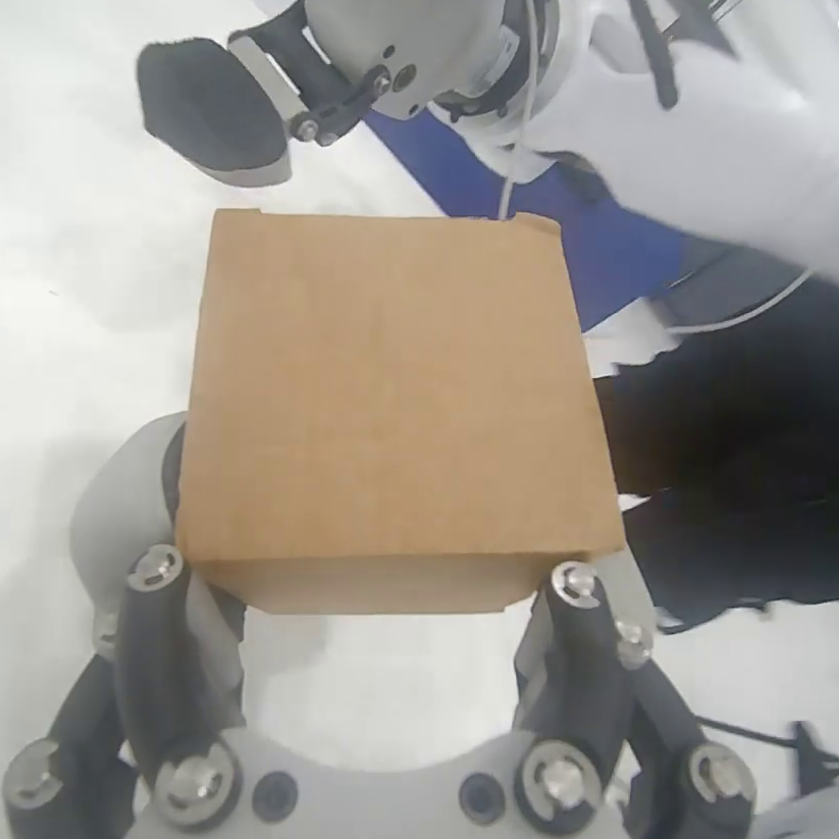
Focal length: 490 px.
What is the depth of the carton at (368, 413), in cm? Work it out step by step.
Real size: about 7.9 cm
Edges: (188, 410), (600, 417)
Size in pixels = sqrt((600 - 188)^2 + (417 - 410)^2) = 412 px
Distance = focal length * real size / size in pixels = 490 * 7.9 / 412 = 9.4 cm
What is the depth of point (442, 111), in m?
0.238
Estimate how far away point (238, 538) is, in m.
0.085
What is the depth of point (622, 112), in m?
0.251
